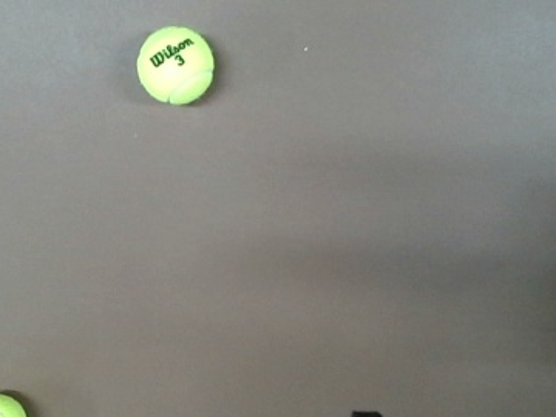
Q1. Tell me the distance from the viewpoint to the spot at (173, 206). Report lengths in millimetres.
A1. Roughly 590 millimetres.

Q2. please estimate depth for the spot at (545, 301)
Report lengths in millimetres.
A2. Roughly 644 millimetres.

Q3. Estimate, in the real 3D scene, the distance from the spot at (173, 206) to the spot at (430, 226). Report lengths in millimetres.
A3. Roughly 257 millimetres.

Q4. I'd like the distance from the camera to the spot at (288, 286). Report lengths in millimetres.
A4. Roughly 617 millimetres.

